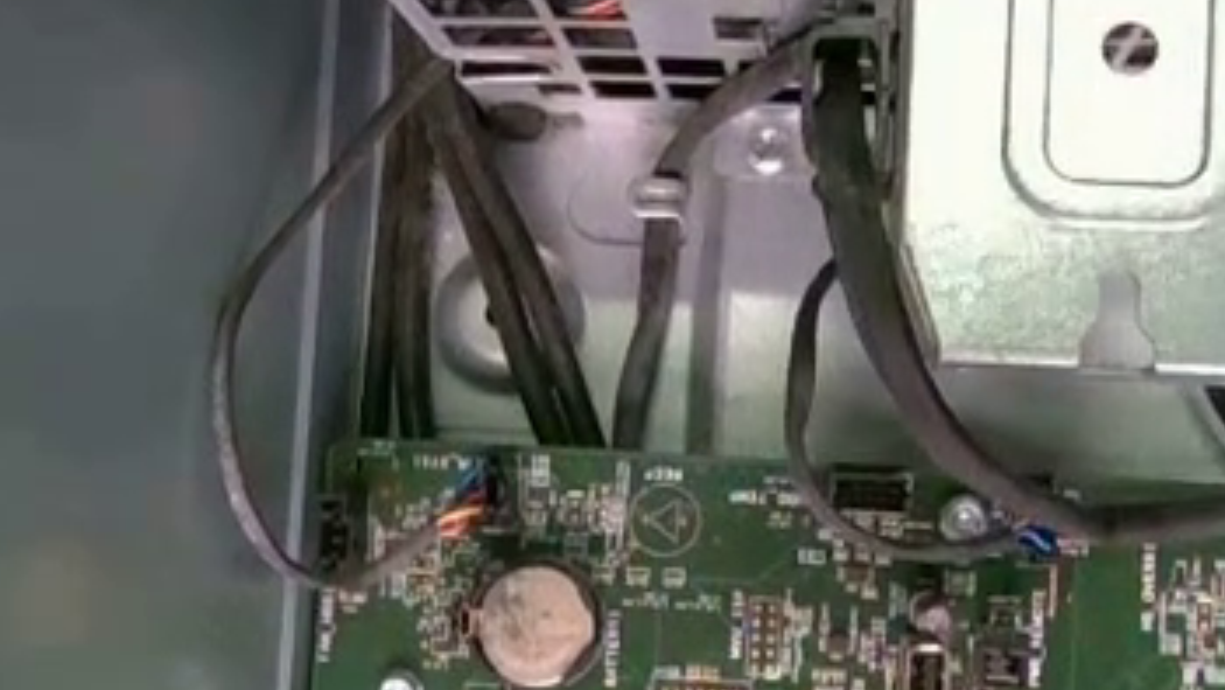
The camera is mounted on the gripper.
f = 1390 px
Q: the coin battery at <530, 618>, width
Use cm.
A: 2.3 centimetres
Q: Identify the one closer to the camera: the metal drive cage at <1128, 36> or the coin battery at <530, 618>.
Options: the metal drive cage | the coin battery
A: the metal drive cage
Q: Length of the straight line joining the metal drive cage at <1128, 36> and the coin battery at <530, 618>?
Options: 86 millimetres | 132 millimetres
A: 132 millimetres
